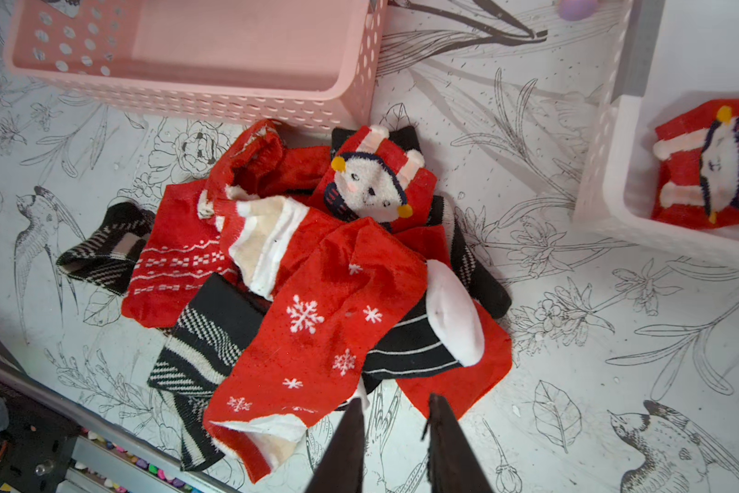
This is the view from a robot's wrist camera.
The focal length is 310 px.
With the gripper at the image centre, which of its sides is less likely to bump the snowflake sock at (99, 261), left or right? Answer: Right
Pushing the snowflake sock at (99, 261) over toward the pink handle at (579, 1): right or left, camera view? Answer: Right
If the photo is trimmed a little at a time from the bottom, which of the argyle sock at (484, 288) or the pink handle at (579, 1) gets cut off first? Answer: The argyle sock
